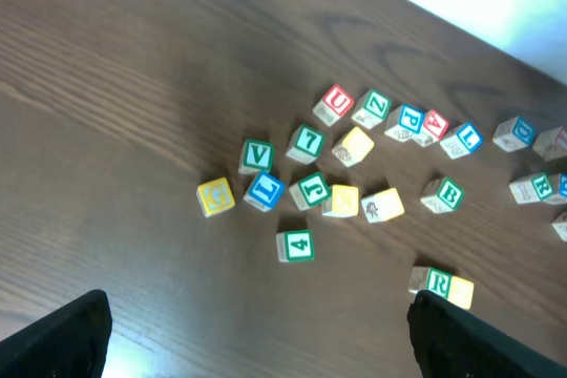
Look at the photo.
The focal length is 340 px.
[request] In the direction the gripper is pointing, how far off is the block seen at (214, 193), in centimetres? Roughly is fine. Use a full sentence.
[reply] Along the gripper's pointing direction, the block seen at (214, 193) lies ahead of the fingertips by 23 cm.
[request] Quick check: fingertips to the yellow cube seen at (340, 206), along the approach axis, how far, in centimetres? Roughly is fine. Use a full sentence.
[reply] Along the gripper's pointing direction, the yellow cube seen at (340, 206) lies ahead of the fingertips by 25 cm.
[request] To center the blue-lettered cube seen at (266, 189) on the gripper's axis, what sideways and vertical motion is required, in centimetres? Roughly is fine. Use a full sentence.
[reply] The in-plane displacement from the gripper axis to the blue-lettered cube seen at (266, 189) amounts to 1 cm right and 8 cm down.
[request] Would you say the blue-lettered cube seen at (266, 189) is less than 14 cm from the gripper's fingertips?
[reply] nope
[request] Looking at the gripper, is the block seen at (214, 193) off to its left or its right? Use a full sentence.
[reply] To grasp the block seen at (214, 193), the jaws have to slide left.
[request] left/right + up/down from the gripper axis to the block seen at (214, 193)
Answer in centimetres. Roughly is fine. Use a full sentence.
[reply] The alignment correction needed for the block seen at (214, 193) in the gripper's own frame is 4 cm left and 8 cm down.
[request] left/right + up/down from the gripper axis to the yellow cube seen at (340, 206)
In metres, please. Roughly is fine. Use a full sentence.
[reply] The sideways and vertical offset from the gripper's axis to the yellow cube seen at (340, 206) is 0.09 m right and 0.11 m down.
